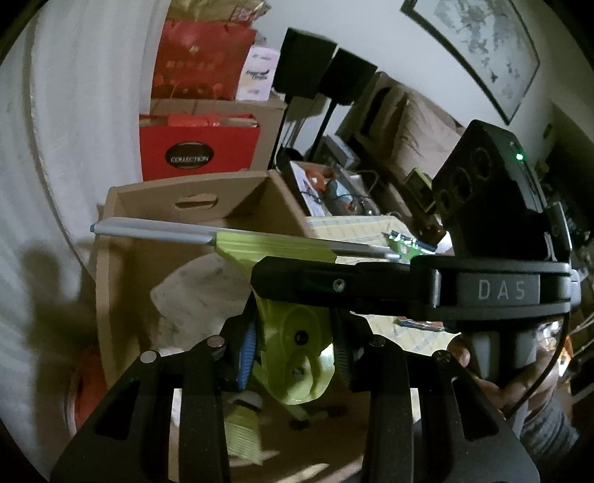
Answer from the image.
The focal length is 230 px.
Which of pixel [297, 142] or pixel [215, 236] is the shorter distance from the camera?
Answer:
pixel [215, 236]
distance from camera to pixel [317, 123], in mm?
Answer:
1045 mm
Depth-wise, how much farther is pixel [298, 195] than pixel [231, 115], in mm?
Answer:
196 mm
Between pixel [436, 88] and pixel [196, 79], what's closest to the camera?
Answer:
pixel [196, 79]
